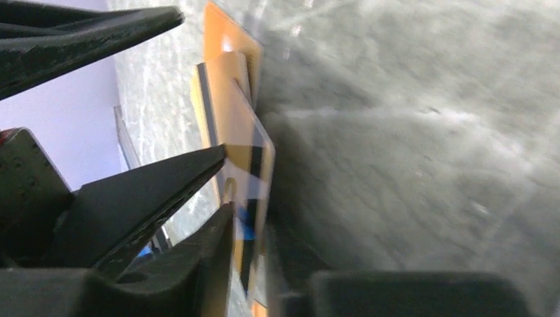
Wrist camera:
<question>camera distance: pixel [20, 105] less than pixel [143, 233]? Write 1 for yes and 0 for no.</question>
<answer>0</answer>
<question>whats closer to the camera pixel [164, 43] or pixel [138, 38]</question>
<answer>pixel [138, 38]</answer>
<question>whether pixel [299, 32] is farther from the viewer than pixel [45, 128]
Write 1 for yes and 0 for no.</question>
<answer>0</answer>
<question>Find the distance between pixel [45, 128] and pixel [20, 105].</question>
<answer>2.0 inches</answer>
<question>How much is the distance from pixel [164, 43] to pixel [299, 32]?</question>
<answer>6.4 inches</answer>
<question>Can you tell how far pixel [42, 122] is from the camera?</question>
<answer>20.6 inches</answer>
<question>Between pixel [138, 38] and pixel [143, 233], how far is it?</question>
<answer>2.9 inches</answer>
